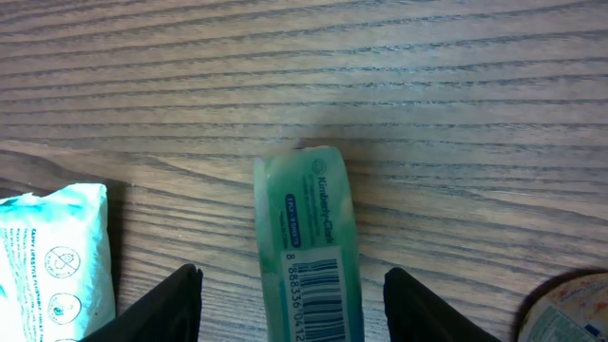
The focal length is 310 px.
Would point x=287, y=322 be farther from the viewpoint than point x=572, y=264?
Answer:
No.
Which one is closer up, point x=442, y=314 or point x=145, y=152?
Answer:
Point x=442, y=314.
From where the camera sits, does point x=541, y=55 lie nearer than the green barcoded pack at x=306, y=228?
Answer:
No.
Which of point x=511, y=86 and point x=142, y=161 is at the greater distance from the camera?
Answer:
Point x=142, y=161.
